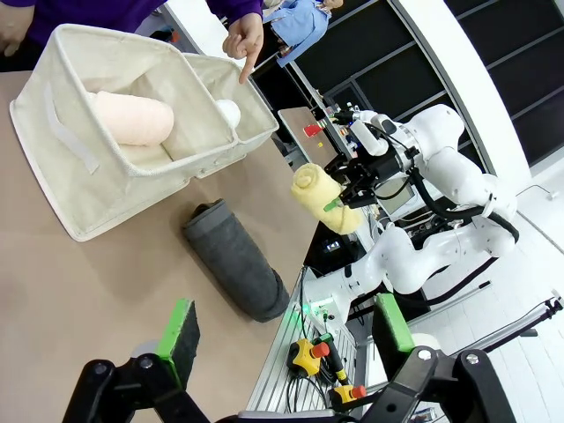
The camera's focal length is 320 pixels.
<question>Which would the camera see as farther away: pixel [367, 178] or pixel [256, 179]? Answer in JSON.</question>
<answer>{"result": "pixel [256, 179]"}</answer>
<question>What is the depth value of pixel [447, 15] (mm)? Answer in JSON.</question>
<answer>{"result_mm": 3384}</answer>
<question>distance from camera to pixel [70, 204] (mm)? Answer in JSON.</question>
<answer>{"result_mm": 312}</answer>
